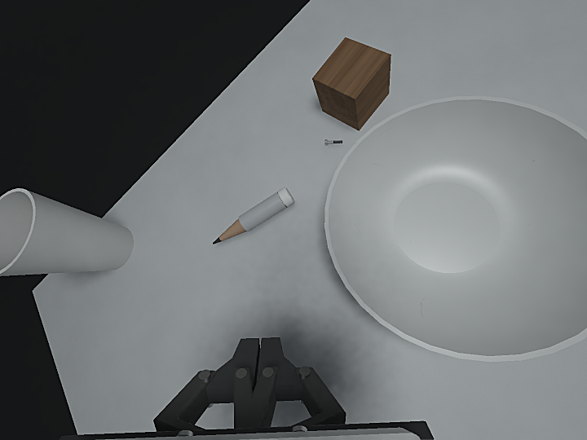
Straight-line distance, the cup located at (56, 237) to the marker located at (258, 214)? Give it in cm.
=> roughly 18 centimeters
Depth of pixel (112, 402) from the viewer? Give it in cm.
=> roughly 26 centimeters
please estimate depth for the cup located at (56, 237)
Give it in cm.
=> roughly 22 centimeters
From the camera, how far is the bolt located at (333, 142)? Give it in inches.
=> roughly 10 inches
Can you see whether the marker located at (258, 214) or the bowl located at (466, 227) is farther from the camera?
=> the marker
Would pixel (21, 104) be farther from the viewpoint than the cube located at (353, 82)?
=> yes
